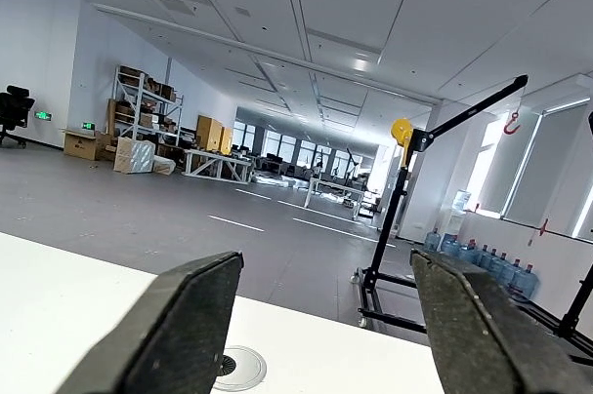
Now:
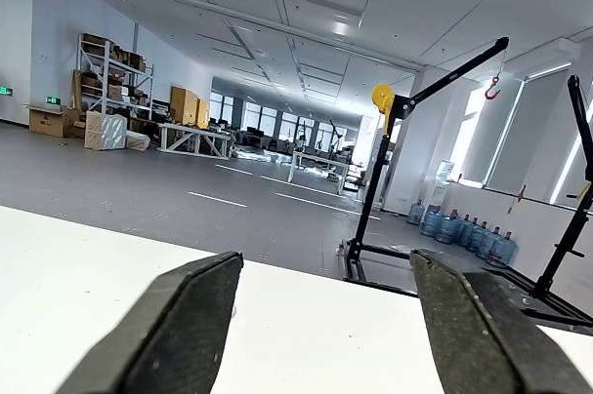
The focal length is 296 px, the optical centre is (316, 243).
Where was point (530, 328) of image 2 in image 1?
on the gripper
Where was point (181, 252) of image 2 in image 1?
hidden
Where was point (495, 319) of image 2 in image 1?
on the gripper
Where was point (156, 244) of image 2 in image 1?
hidden
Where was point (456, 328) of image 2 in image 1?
on the gripper
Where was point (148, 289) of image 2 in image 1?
on the gripper
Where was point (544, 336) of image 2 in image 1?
on the gripper
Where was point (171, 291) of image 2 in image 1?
on the gripper
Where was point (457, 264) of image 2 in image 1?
on the gripper
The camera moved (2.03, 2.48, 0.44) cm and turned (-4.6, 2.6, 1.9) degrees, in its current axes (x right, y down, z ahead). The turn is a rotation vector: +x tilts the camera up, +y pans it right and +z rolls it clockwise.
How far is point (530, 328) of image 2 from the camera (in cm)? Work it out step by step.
In image 1: it moves with the camera, so can't triangulate
Estimated depth ≈ 5.8 cm
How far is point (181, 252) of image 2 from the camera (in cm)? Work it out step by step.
In image 1: hidden, so can't triangulate
Estimated depth ≈ 38.5 cm
